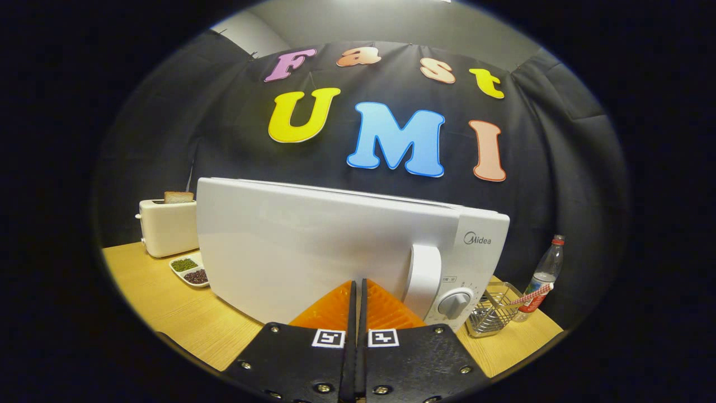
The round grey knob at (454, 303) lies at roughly 5 inches from the camera.
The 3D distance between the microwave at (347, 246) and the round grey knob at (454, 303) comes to 5 inches.
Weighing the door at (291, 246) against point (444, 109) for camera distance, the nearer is the door at (291, 246).
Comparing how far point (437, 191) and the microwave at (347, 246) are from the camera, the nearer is the microwave at (347, 246).
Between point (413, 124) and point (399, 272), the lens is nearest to point (399, 272).
